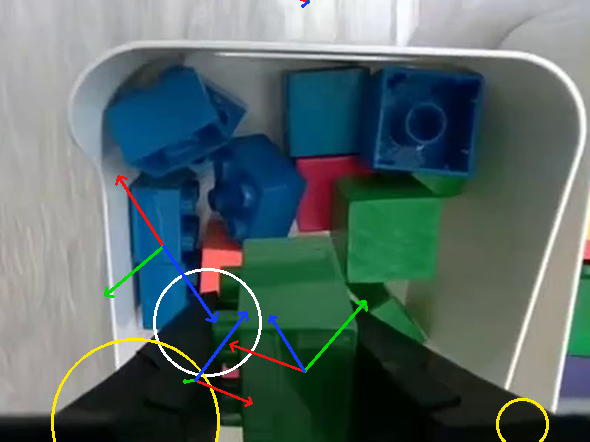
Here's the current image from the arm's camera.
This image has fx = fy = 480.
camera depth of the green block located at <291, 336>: 3 inches
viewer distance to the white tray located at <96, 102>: 5 inches
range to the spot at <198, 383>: 3 inches
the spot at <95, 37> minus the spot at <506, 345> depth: 1 inch
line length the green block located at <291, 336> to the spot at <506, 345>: 4 inches
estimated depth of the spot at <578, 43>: 6 inches
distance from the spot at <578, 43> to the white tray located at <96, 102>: 5 inches
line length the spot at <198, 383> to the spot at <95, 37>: 7 inches
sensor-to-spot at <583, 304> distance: 9 inches
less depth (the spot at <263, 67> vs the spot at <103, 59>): The spot at <103, 59>
